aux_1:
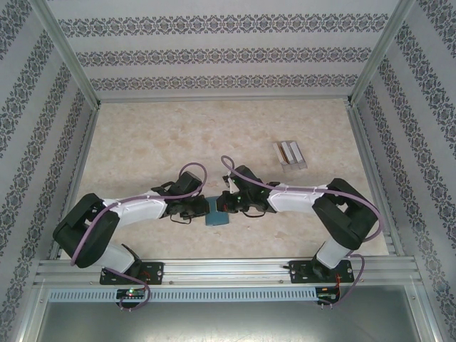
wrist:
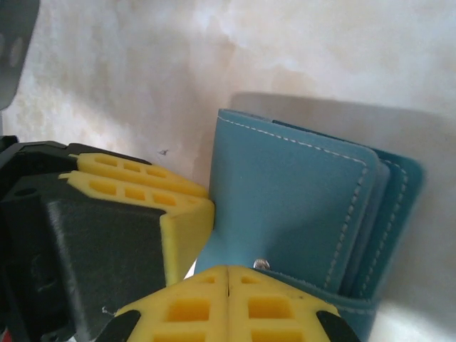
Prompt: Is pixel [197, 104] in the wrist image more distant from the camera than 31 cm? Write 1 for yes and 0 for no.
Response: 0

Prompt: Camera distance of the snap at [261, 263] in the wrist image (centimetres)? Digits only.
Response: 10.3

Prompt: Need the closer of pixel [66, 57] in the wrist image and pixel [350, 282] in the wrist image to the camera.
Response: pixel [350, 282] in the wrist image

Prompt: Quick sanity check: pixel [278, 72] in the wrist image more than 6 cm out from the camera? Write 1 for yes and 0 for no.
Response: 1

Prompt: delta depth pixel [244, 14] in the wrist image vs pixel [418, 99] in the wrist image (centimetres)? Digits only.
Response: 3.7

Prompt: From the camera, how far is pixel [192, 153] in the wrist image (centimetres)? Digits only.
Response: 15.2

